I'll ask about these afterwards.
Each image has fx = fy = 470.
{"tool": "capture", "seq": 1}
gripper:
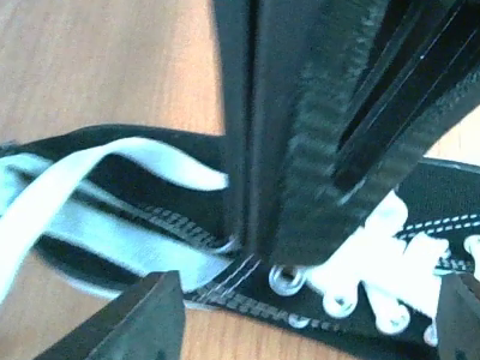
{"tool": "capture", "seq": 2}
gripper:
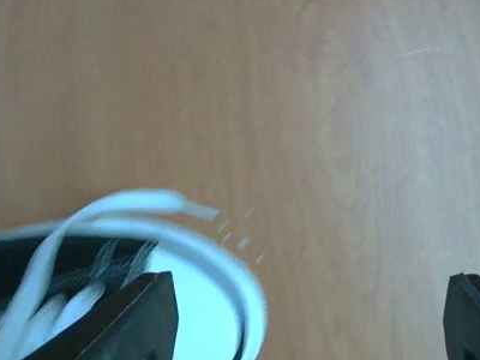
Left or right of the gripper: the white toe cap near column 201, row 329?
left
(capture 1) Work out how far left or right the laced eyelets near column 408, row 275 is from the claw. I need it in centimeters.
right: 2.9 cm
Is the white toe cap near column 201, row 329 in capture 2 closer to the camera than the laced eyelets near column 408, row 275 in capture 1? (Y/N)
N
